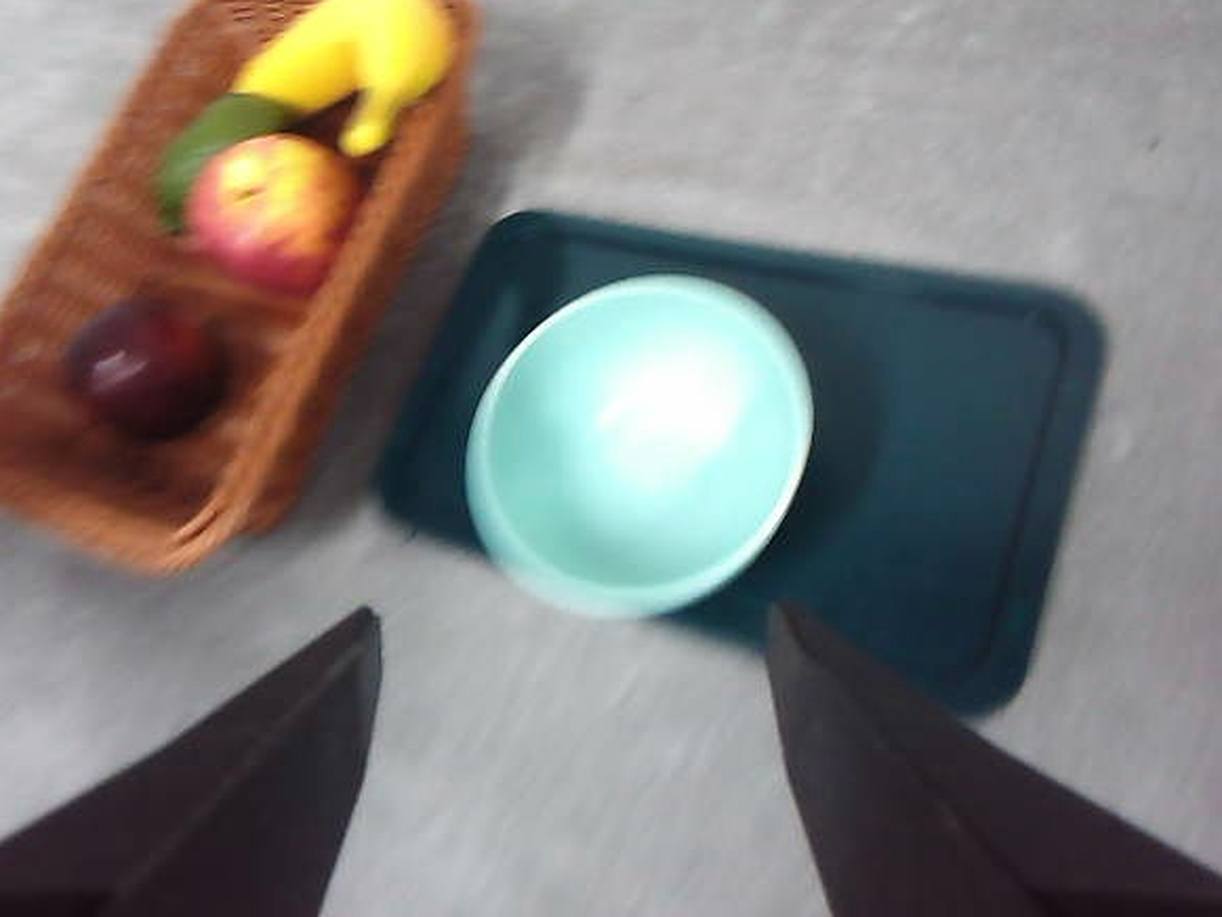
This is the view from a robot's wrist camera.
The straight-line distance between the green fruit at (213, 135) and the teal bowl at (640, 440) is 25.5 cm.
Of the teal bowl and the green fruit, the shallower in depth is the teal bowl.
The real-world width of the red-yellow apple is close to 7.0 cm.
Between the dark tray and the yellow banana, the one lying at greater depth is the yellow banana.
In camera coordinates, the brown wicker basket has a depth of 47.8 cm.
